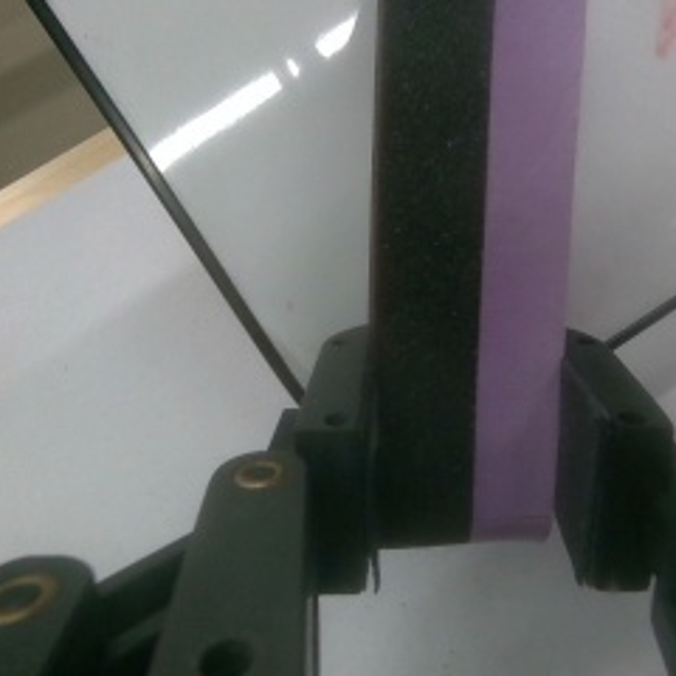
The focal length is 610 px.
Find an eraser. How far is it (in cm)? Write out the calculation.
Location: (477, 254)
Edge pixels: (373, 271), (567, 276)
Size in the image = sqrt((567 - 373)^2 + (276 - 271)^2) = 194 px
Actual size ≈ 2.7 cm
Distance = focal length * actual size / size in the image = 610 * 2.7 / 194 = 8.5 cm
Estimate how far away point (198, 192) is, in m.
0.132
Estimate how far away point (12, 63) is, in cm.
110.1
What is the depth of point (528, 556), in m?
0.154
